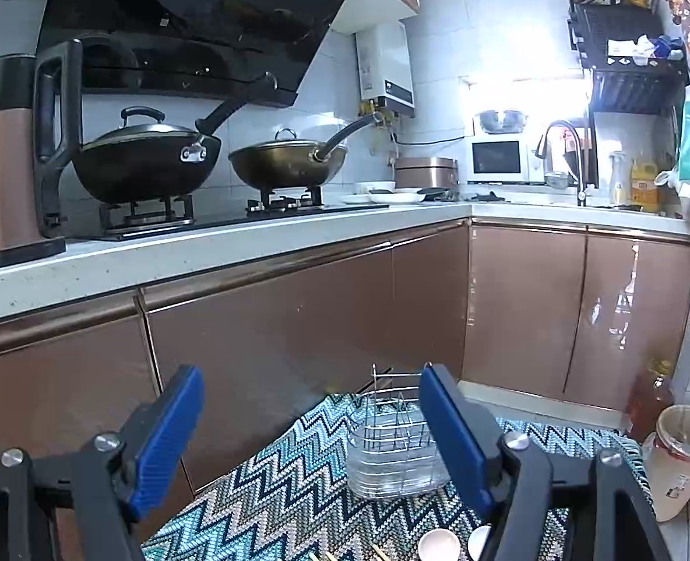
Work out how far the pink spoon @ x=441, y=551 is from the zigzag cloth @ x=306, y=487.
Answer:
My estimate is 20.8 centimeters.
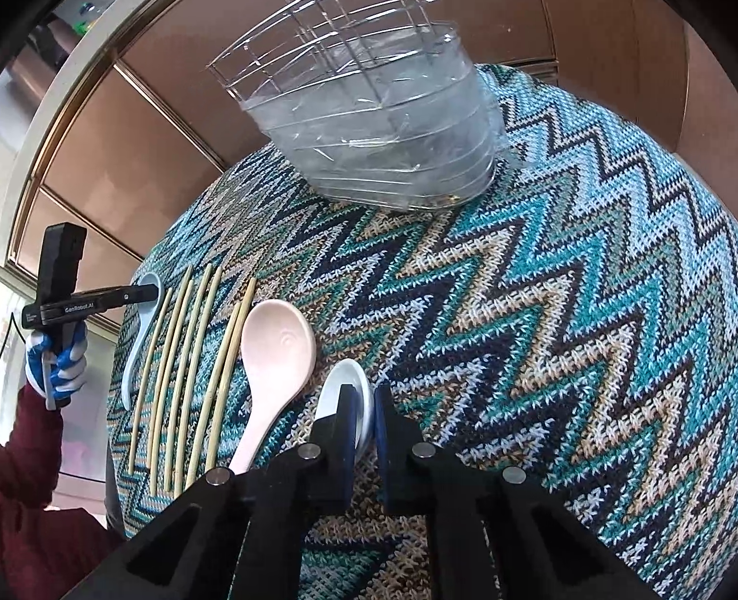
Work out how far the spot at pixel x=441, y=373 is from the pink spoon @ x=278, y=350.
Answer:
My estimate is 8.8 centimeters.
